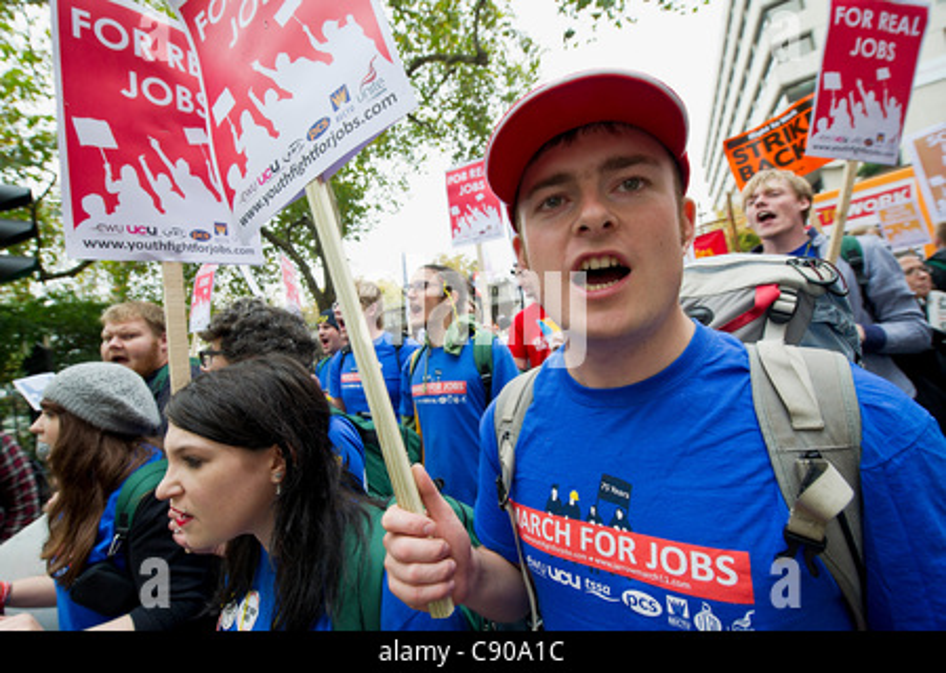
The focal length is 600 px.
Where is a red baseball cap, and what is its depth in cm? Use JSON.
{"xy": [583, 112], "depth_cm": 63.2}
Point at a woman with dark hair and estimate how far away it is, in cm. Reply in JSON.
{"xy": [278, 505], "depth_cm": 83.5}
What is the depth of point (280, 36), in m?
0.64
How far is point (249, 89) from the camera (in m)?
0.67
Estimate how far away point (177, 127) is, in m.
1.11
